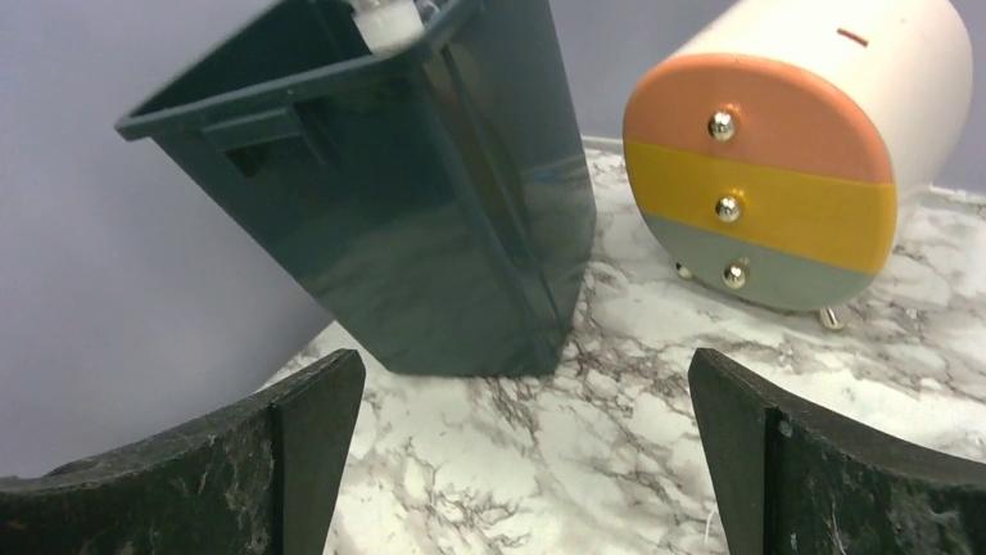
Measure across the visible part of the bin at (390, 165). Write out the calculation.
Physical size: about 37.6 cm
Opposite edges: (191, 177), (588, 177)
Size in pixels = 588 - 191 = 397 px
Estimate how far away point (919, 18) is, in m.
0.393
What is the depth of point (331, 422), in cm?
12.7
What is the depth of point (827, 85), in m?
0.345
